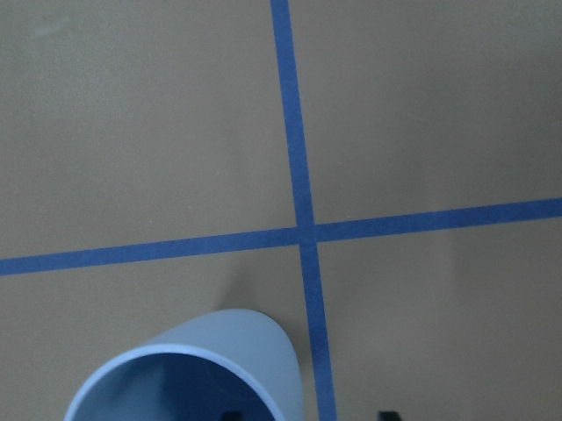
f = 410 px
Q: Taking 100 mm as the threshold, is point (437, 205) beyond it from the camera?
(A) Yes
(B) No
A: A
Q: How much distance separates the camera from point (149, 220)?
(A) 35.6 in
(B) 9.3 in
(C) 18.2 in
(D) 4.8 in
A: B
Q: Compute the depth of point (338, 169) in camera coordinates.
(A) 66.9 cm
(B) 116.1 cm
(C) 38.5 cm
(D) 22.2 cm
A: D
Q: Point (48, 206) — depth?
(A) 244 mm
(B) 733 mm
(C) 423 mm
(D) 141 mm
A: A
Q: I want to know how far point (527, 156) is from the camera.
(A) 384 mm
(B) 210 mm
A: B
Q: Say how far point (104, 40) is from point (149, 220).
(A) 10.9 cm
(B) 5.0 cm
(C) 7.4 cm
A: A
